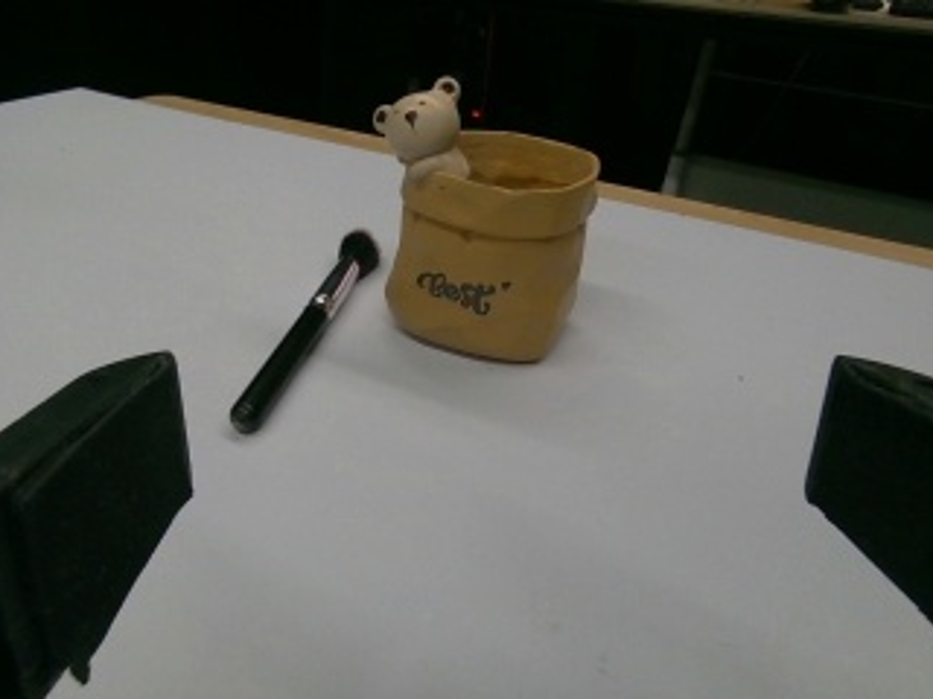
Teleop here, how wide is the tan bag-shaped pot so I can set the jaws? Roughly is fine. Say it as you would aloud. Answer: seven centimetres
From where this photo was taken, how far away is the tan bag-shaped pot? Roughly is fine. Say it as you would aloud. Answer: twenty-five centimetres
